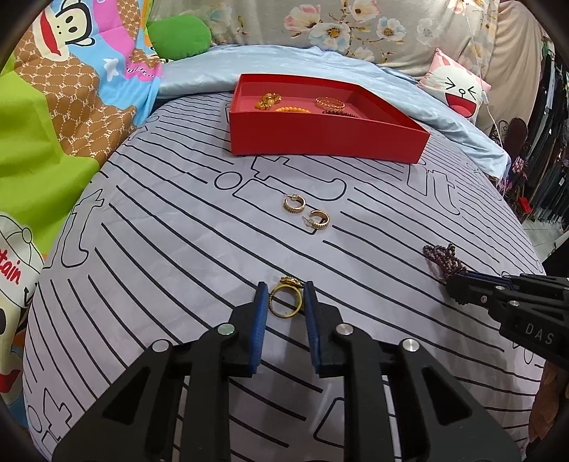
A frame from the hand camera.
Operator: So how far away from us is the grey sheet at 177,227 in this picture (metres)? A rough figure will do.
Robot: Around 0.15 metres.
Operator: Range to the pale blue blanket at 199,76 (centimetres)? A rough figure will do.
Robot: About 35 centimetres from the camera.
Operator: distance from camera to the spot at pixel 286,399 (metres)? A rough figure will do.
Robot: The depth is 0.09 metres.
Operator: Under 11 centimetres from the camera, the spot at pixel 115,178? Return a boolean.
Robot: false
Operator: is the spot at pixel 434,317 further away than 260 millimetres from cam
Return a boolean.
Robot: false
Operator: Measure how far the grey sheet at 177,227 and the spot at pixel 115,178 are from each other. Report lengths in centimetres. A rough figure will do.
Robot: ~12 centimetres
